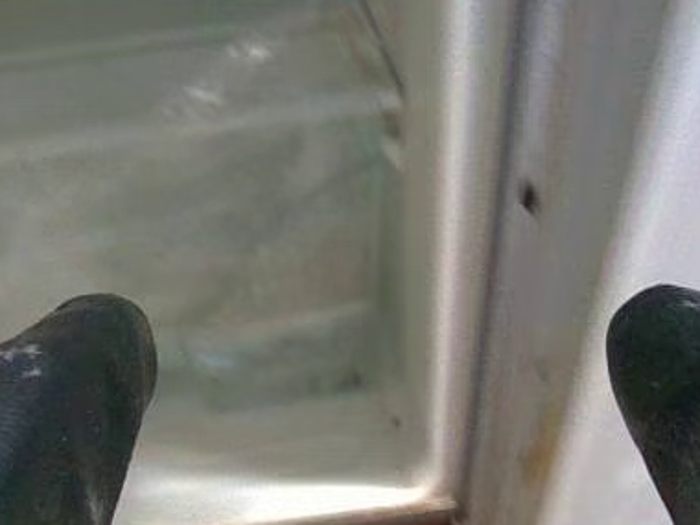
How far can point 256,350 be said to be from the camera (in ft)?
1.59

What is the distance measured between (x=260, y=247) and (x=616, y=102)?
0.25 metres

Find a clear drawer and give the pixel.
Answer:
(80,220)

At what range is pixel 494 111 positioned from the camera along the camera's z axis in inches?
10.35

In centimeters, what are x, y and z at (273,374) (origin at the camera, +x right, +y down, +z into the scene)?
(-5.2, 7.6, 50.1)

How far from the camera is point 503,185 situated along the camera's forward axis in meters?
0.26

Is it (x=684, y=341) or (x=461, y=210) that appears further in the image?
(x=461, y=210)

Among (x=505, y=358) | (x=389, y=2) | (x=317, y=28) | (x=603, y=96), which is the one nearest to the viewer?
(x=603, y=96)

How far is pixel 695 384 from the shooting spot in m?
0.08

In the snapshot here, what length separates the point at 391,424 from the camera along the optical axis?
49.5cm

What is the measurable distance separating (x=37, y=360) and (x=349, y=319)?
16.16 inches

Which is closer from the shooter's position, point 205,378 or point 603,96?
point 603,96

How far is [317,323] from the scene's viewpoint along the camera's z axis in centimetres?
47.7

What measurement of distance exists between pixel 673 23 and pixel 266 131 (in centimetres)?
22.1

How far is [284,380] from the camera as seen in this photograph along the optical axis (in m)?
0.51

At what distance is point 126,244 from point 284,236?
0.09 meters

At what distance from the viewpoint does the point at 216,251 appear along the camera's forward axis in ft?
1.39

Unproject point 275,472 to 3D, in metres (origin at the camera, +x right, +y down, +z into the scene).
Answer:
(-0.048, 0.135, 0.473)
